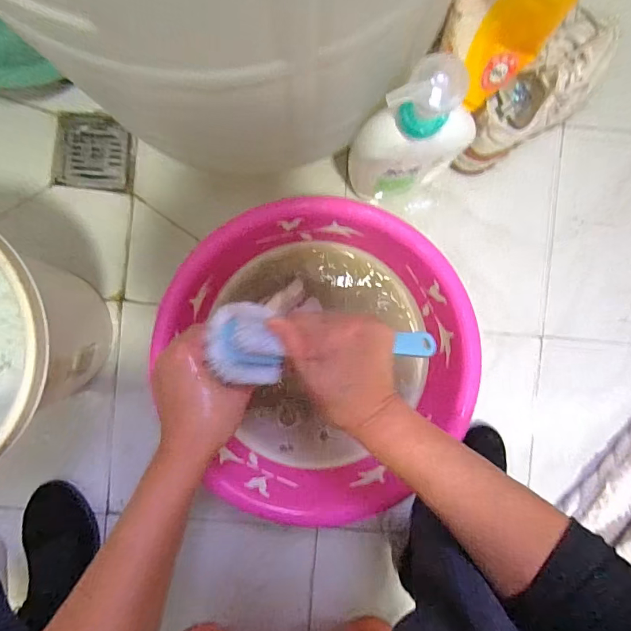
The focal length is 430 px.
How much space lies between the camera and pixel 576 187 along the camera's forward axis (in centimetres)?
61.5

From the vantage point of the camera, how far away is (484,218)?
0.606 m

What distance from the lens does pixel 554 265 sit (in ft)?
2.027

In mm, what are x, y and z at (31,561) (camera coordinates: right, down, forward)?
(-375, 325, 573)

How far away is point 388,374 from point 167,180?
1.415 feet

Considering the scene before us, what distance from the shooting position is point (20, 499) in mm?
586

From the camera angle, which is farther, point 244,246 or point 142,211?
point 142,211

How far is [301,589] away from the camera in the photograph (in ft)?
2.051

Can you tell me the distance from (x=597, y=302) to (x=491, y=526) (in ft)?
1.514

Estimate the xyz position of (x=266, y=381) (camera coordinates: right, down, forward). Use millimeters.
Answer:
(-39, 52, 341)

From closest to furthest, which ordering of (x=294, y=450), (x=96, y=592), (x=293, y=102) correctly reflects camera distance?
1. (x=96, y=592)
2. (x=293, y=102)
3. (x=294, y=450)

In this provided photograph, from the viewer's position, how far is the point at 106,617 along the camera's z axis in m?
0.276

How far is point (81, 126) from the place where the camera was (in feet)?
1.985

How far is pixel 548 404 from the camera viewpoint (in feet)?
2.057

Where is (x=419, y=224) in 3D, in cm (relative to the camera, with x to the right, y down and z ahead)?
(14.8, -13.0, 61.7)

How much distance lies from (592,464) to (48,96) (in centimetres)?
92.6

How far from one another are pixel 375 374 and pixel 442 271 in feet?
0.641

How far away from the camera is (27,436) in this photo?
59.0cm

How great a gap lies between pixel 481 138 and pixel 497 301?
221 mm

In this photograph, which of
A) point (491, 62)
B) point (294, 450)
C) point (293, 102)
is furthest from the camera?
point (294, 450)

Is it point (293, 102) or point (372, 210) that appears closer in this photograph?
point (293, 102)

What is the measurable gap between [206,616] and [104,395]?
0.349 metres
